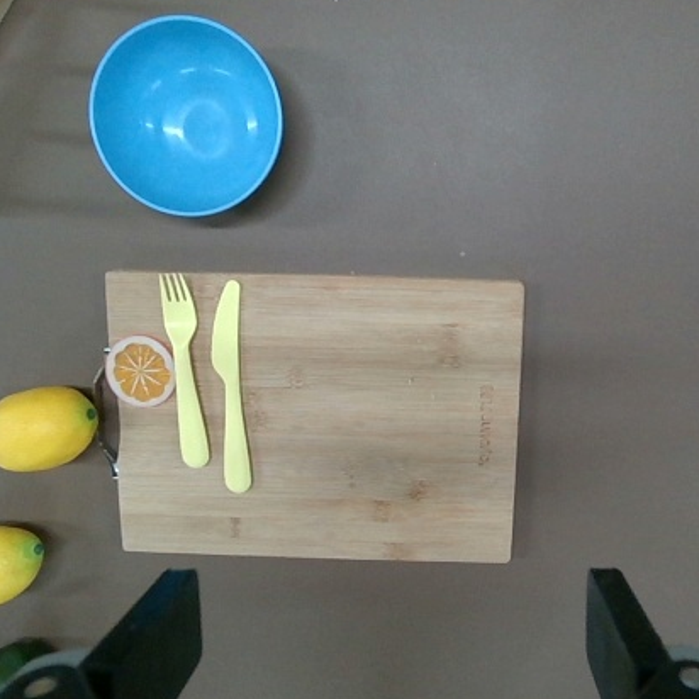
Am I, at my fingertips, closer than 20 centimetres to the wooden cutting board located at (380, 413)? (Y/N) -> N
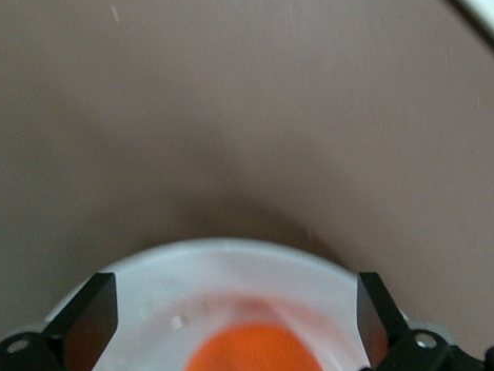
Am I, at my fingertips, closer than 5 centimetres to the orange located at (250, 352)? (Y/N) -> N
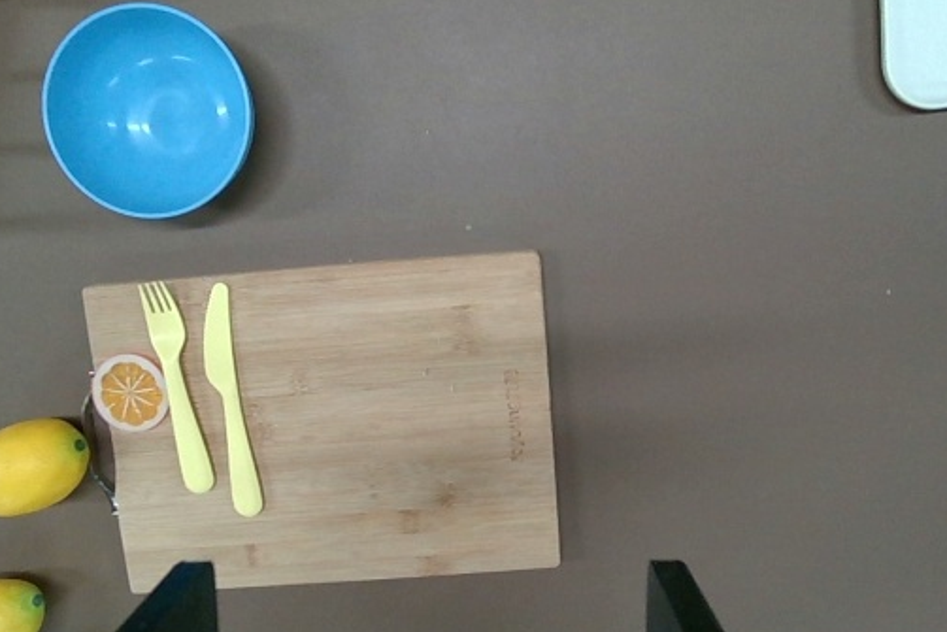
Am I, at my fingertips, closer than 60 centimetres to the board located at (382, 408)? (Y/N) -> Y
